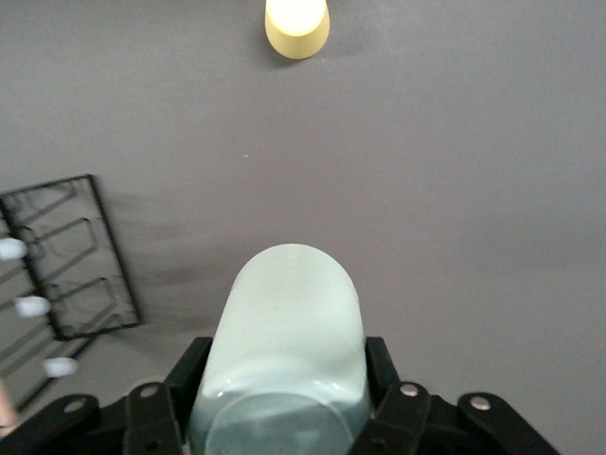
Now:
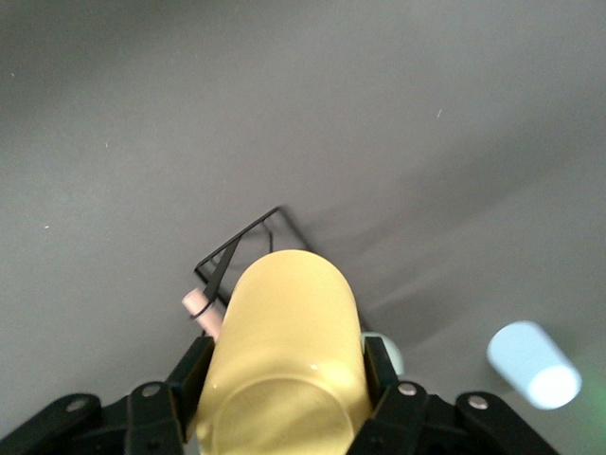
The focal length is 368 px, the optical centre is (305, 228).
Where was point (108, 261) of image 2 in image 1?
out of view
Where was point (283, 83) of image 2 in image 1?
[125, 76]
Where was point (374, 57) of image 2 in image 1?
[207, 88]
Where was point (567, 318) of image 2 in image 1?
hidden
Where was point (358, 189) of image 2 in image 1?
[162, 188]
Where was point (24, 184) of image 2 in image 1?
out of view
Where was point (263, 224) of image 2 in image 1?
[71, 183]
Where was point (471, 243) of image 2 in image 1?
hidden
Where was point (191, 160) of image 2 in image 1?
[25, 103]
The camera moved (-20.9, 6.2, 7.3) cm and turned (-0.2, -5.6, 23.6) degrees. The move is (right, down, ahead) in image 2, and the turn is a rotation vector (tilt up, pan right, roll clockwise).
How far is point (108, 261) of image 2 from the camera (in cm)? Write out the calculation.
Match in image 1: out of view, so can't triangulate
Depth by eye ≈ 44.2 cm
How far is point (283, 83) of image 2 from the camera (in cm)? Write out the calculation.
Match in image 1: (125, 76)
Lens distortion: small
Without the rotation = (125, 76) rotated by (0.2, 5.6, -23.6) degrees = (124, 156)
Shift in x = 124 − 283 = -159 px
Pixels from centre = 124 − 305 = -181 px
Depth = (focal length × move right − pixels from centre × move ahead) / shift = (368 × (-20.9) − (-181) × 7.3) / (-159) = (-7691.2 − (-1321.3)) / (-159) = -6369.9 / (-159) = 40.1 cm
